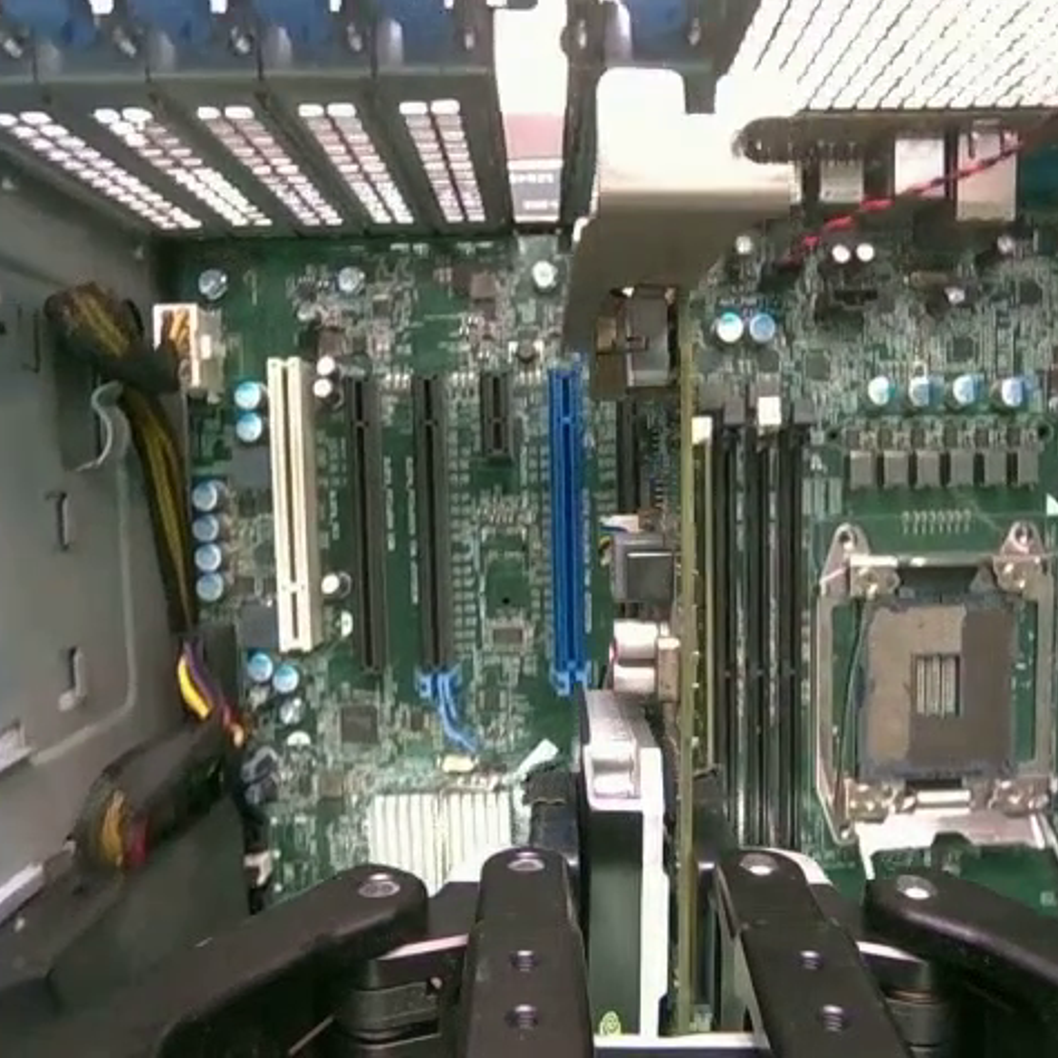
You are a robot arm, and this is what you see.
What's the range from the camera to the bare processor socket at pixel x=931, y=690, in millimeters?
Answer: I'd estimate 277 millimeters.
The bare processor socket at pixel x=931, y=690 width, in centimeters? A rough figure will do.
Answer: Best guess: 8 centimeters.
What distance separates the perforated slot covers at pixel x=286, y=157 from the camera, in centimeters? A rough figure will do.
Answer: Maybe 20 centimeters.
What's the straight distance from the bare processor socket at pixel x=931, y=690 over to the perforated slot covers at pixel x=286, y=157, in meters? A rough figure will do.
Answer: It's about 0.24 meters.
